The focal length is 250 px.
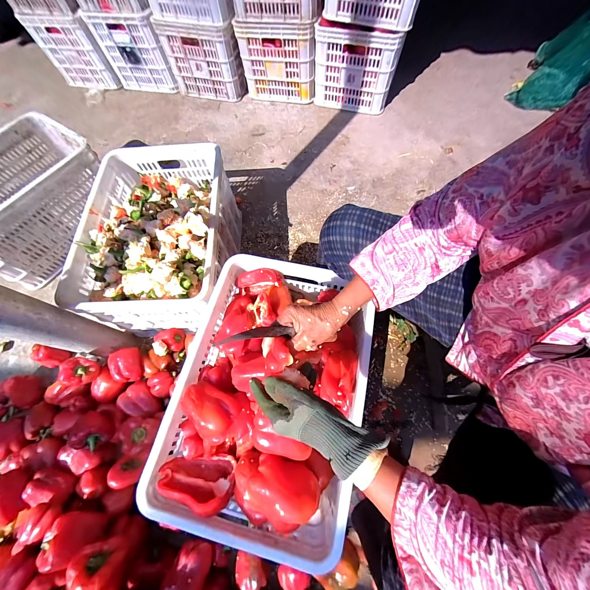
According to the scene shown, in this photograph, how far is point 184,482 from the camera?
1.509 feet

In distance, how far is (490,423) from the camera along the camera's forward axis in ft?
1.317

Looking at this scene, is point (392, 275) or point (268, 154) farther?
point (268, 154)

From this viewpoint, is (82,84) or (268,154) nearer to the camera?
(268,154)

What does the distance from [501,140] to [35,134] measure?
1899 millimetres

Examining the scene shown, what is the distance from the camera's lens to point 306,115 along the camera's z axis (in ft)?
3.987

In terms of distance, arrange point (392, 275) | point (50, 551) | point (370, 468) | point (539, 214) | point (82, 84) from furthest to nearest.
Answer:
point (82, 84), point (50, 551), point (392, 275), point (370, 468), point (539, 214)

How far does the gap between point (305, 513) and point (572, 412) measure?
1.221 feet

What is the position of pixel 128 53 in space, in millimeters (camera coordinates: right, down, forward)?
(-806, -1170, 1224)

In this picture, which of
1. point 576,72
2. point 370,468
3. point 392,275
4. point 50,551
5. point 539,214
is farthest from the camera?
point 576,72

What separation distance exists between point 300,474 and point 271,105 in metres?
1.536

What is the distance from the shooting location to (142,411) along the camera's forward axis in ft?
2.276

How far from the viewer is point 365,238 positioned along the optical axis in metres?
0.421

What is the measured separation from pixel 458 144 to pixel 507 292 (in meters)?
1.213

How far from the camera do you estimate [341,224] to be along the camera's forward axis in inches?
16.78

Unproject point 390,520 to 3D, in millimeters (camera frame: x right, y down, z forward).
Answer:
(98, 231, 259)

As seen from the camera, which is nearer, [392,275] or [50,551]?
[392,275]

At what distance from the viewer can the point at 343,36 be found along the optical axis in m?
1.036

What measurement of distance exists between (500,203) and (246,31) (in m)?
1.391

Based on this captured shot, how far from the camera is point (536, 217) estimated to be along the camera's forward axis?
0.227 metres

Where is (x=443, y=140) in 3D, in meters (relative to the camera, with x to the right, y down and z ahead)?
(0.671, -0.696, 1.138)

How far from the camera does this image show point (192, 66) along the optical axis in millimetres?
1199

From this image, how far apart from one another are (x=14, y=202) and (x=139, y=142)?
0.649 meters
